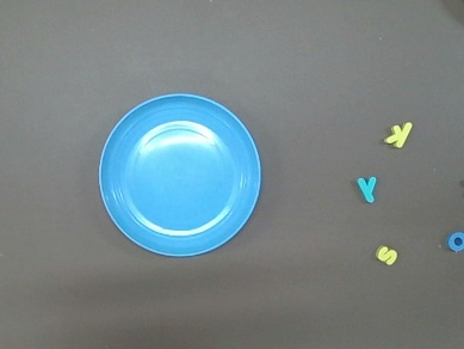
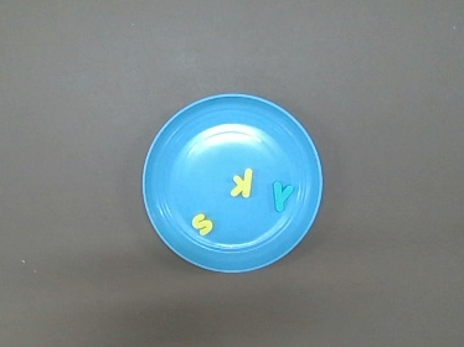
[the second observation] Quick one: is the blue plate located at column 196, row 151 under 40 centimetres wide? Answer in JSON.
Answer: {"result": true}
